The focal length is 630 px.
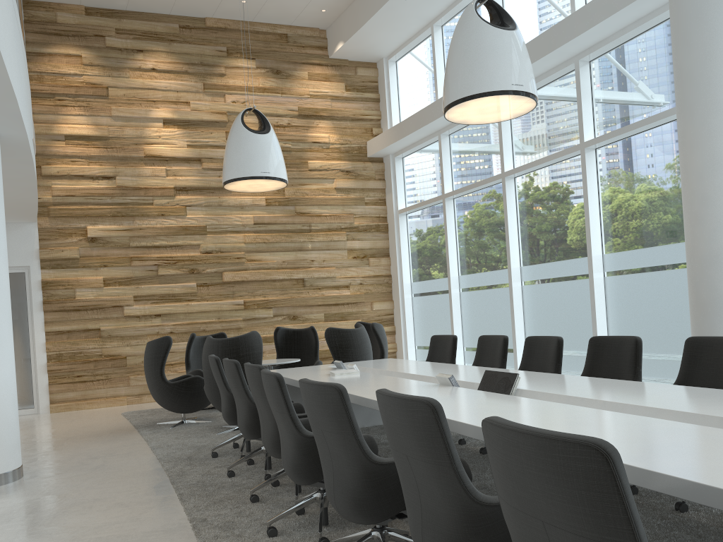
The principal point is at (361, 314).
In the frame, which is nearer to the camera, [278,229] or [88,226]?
[88,226]

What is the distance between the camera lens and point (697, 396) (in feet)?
10.3

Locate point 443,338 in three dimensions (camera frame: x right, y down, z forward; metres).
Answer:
(0.90, 0.27, 6.92)

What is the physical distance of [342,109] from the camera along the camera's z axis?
11.9m

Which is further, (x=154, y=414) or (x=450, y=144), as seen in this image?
(x=450, y=144)

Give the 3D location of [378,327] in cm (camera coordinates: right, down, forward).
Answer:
(24, 19, 879)

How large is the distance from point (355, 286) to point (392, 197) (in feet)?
6.12

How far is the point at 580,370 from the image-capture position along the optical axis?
8.28m

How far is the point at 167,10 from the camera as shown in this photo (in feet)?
35.4

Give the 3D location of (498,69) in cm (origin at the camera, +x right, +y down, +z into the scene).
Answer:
(119, -214, 546)

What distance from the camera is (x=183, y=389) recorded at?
7650 mm

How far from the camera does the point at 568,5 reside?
26.4ft

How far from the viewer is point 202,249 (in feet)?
36.1

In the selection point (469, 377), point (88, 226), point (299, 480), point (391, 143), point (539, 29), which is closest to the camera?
point (299, 480)

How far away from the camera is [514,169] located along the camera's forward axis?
898cm

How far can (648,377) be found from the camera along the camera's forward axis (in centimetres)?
727

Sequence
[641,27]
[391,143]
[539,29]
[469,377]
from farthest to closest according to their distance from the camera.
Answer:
[391,143] → [539,29] → [641,27] → [469,377]

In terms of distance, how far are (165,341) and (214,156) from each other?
4608mm

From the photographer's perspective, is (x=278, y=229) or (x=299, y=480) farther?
(x=278, y=229)

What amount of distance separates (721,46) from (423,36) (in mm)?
6583

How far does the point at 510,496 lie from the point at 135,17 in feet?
37.7

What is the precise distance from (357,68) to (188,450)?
28.1ft

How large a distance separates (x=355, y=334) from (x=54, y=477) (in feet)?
11.4
